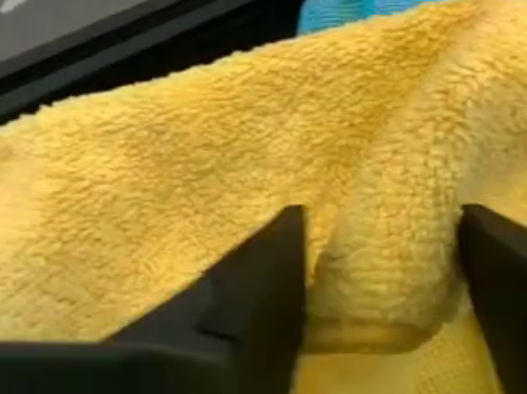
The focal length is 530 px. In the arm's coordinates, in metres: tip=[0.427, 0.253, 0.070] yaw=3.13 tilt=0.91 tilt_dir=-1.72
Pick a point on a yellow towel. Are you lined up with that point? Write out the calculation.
Yellow towel: pixel (470, 98)
Going straight down, the gripper lands at: (380, 236)
Gap right in the picture ≈ 0.017 m
Gap up in the picture ≈ 0.024 m
Picture right, in the arm's axes = (cos(yaw), sin(yaw)) = (cos(3.13), sin(3.13)) = (-1.000, 0.012)
Picture up, in the arm's axes = (-sin(yaw), cos(yaw)) = (-0.012, -1.000)
Move = gap right × picture right + gap up × picture up = 0.017 × (-1.000, 0.012) + 0.024 × (-0.012, -1.000) = (-0.017, -0.024) m
Target = tip + move = (0.427, 0.253) + (-0.017, -0.024) = (0.410, 0.229) m
Distance to move = √((-0.017)² + (-0.024)²) = 0.029 m
Lined up (within 0.02 m)? 0.029 ≥ 0.02, so no
